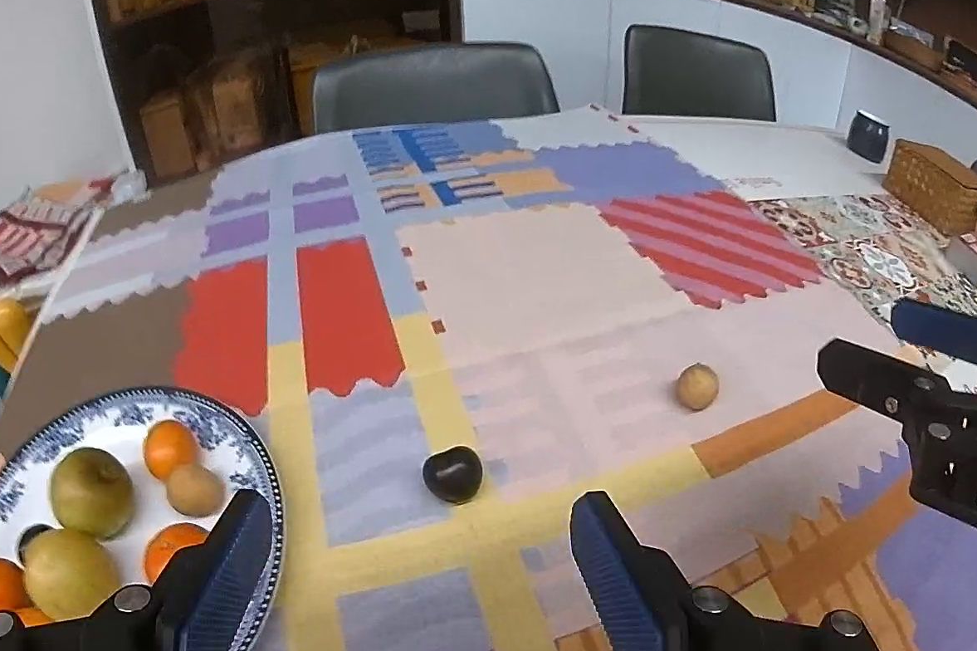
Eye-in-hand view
### Assuming x increases rightward, does the blue-and-white patterned china plate seen at (253, 458) have a smaller x-coordinate than the image's centre pixel?
yes

### To push the small brown oval fruit seen at (195, 489) toward the small dark purple round plum seen at (452, 472), which side of the small brown oval fruit seen at (195, 489) does my hand go on, right or left, from the camera's view?
left

### If a robot used the small dark purple round plum seen at (452, 472)'s position as its estimate of where the small brown oval fruit seen at (195, 489) is, which way would that estimate be off in the image, right or left?
right

